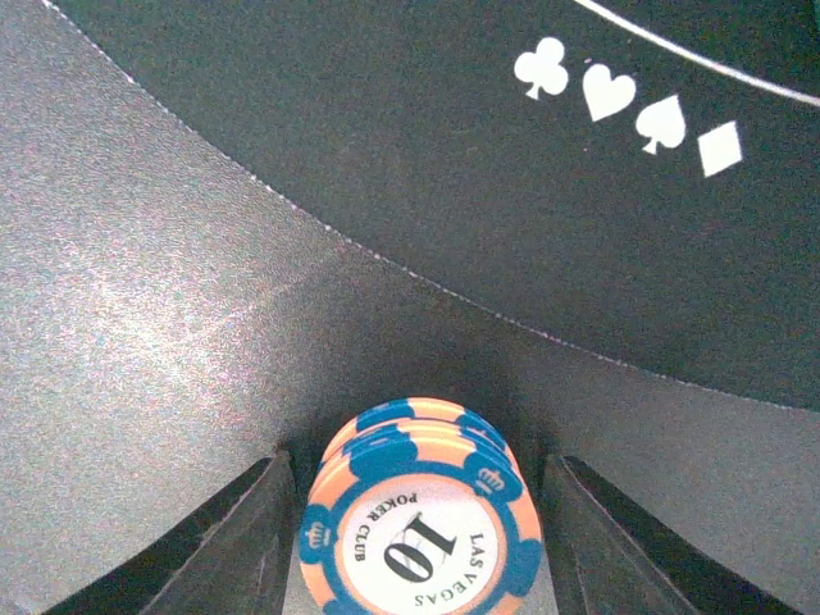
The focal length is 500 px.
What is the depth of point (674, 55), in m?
0.080
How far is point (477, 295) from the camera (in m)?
0.088
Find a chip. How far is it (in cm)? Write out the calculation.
Location: (419, 522)
Opposite edges: (304, 516), (537, 519)
Size in the image = sqrt((537 - 304)^2 + (519 - 516)^2) = 233 px
Physical size: about 3.7 cm
Depth = focal length * physical size / size in the image = 500 * 3.7 / 233 = 7.9 cm
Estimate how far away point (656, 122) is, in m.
0.082
